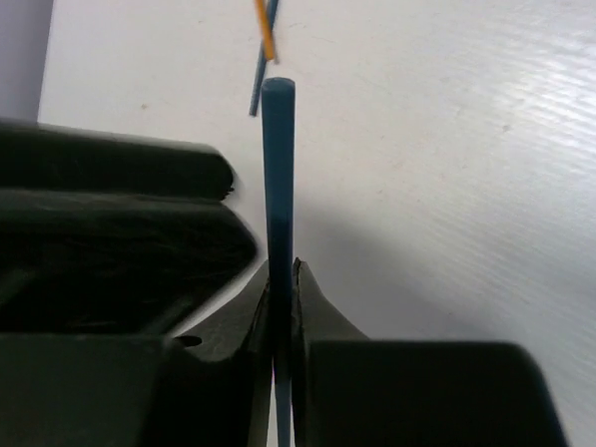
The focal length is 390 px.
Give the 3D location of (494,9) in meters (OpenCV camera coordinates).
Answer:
(0.095, -0.103, 0.186)

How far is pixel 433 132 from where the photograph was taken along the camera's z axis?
20.6 centimetres

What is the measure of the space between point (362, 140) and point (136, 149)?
0.522 ft

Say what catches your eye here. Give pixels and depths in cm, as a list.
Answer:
- orange stick (264, 22): 26.9 cm

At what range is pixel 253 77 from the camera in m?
0.28

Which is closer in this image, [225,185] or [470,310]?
[225,185]

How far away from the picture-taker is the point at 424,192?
21.0 cm

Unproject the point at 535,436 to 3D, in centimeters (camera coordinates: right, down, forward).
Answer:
(1.8, 1.6, 2.9)

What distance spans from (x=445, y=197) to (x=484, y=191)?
1.9cm

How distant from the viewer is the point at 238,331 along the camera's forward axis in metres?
0.08

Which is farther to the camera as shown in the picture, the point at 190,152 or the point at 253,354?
the point at 190,152

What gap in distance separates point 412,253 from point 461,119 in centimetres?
7.5

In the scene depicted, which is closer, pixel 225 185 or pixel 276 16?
pixel 225 185

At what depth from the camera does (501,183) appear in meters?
0.19

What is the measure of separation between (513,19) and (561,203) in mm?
89

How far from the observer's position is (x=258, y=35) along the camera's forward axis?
0.28 metres

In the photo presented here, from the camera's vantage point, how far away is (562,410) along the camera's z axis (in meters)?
0.17

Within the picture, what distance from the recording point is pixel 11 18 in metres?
0.50
